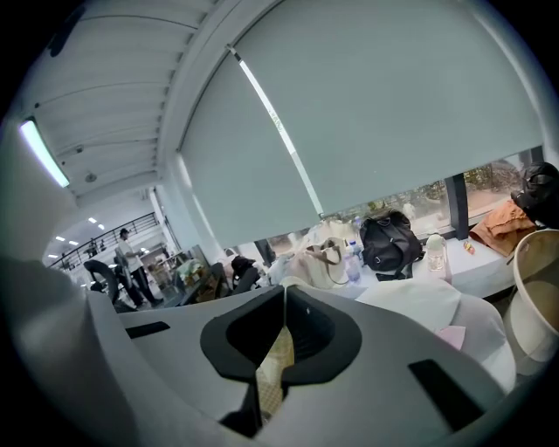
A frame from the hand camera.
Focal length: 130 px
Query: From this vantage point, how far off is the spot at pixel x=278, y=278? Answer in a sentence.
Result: The distance from the camera to the spot at pixel x=278, y=278 is 93.1cm.
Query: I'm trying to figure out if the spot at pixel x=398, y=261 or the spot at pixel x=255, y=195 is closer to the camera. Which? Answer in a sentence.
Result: Of the two, the spot at pixel x=398, y=261 and the spot at pixel x=255, y=195, the one nearest the camera is the spot at pixel x=398, y=261.
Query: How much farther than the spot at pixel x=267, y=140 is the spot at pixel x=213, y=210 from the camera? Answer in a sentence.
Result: The depth gap between the spot at pixel x=267, y=140 and the farther spot at pixel x=213, y=210 is 78.5cm.
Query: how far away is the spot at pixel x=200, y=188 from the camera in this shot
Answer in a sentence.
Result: Seen from the camera, the spot at pixel x=200, y=188 lies at a depth of 162.0cm.
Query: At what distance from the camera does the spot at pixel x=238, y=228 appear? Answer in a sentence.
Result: The distance from the camera to the spot at pixel x=238, y=228 comes out to 141.5cm.
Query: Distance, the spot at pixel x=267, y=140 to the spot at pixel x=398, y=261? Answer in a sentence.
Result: The distance from the spot at pixel x=267, y=140 to the spot at pixel x=398, y=261 is 109.1cm.
